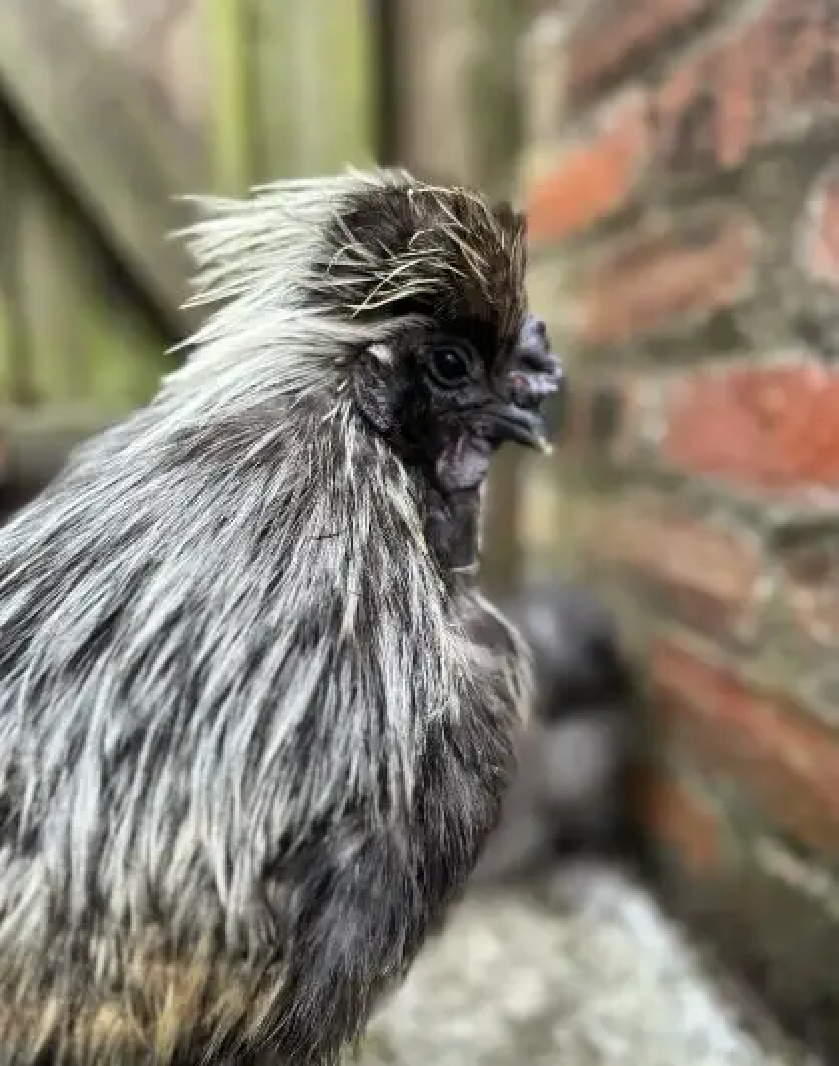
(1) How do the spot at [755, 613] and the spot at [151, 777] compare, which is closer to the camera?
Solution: spot at [151, 777]
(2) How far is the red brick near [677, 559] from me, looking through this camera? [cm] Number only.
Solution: 134.8
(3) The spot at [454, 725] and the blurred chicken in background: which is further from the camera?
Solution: blurred chicken in background
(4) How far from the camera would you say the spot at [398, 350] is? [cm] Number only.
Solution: 91.8
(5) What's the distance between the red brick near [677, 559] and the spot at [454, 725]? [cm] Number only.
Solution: 49.1
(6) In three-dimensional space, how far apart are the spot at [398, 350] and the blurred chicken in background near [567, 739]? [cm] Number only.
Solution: 59.9
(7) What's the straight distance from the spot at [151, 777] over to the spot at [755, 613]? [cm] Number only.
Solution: 54.0
